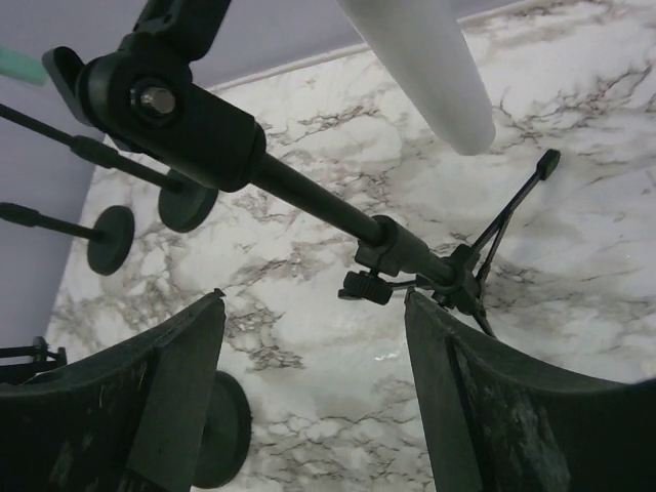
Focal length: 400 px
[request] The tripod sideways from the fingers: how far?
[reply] Left 0.032 meters
